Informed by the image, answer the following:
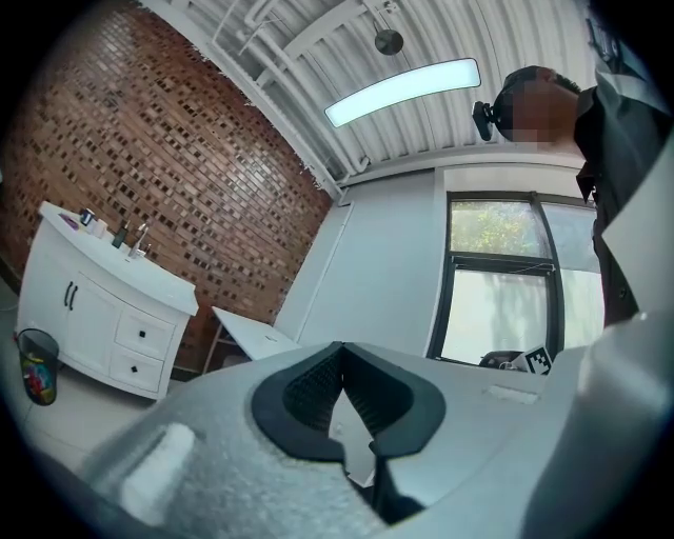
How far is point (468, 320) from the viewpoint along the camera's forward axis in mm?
950

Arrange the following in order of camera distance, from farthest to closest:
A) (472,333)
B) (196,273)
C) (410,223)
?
(410,223)
(196,273)
(472,333)

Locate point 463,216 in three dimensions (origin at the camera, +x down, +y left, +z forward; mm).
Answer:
(-493, -1306, 1373)

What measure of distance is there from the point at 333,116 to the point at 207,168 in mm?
1143

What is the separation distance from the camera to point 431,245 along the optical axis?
1.044m

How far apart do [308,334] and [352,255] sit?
802 mm

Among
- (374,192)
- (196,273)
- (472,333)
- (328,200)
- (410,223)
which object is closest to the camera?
(472,333)

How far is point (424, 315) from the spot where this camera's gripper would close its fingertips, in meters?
0.951

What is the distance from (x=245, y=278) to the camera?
1.298m

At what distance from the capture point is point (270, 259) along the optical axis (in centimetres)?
147.7

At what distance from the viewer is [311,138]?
1.809 metres

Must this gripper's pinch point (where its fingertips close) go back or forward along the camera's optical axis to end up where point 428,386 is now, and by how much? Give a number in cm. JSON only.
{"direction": "back", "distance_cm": 5.9}

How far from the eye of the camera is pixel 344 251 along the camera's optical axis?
1.541 m

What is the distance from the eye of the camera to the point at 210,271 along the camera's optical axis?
105.5cm

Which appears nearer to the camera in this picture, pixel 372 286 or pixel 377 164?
pixel 372 286

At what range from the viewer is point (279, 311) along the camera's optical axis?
1587 mm

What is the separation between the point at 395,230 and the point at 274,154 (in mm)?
1427

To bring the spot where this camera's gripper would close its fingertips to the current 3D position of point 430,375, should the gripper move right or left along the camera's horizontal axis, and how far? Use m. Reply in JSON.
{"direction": "right", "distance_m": 0.033}

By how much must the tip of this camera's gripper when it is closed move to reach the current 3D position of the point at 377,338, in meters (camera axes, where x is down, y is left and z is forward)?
(0.436, -0.245, 0.853)

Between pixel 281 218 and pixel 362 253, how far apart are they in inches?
35.09

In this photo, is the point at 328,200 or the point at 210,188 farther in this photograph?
the point at 328,200

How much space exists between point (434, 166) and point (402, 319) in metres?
1.617

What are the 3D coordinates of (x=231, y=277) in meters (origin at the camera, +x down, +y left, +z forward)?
(0.118, 0.909, 1.194)

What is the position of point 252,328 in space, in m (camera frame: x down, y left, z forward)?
(0.481, 0.633, 1.032)

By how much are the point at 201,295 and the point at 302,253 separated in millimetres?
1094

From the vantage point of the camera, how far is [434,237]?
41.71 inches

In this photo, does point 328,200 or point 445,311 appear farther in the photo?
point 328,200
